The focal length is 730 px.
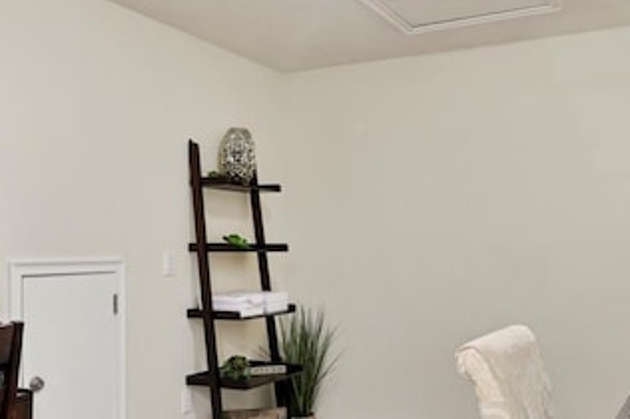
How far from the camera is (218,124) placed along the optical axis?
413 centimetres

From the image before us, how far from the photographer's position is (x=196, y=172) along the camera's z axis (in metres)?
3.81

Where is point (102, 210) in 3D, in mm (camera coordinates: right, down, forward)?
(-941, 9, 3330)

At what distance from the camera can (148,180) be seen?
11.8 ft

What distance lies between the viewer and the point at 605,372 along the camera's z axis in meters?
3.73

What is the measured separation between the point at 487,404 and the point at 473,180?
274 cm

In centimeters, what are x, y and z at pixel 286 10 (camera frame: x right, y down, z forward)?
(-13, -93, 352)

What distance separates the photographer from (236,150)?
158 inches

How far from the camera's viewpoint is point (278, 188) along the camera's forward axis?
425cm

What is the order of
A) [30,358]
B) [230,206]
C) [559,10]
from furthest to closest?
[230,206], [559,10], [30,358]

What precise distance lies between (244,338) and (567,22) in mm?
2450

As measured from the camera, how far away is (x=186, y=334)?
3.81 metres

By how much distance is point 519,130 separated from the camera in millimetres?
4021

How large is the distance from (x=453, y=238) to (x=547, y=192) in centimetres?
59

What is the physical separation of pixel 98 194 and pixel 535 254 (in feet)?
7.46

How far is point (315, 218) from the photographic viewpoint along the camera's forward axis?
15.2 feet

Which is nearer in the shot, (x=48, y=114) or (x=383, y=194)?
(x=48, y=114)

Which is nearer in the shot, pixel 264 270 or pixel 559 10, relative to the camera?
pixel 559 10

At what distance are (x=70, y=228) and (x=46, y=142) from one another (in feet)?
1.21

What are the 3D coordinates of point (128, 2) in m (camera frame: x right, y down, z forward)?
(-0.84, -0.93, 3.45)

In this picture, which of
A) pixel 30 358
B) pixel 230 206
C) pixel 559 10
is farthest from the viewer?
pixel 230 206

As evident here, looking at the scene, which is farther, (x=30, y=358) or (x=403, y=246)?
(x=403, y=246)

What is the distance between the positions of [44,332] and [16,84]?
0.99 meters
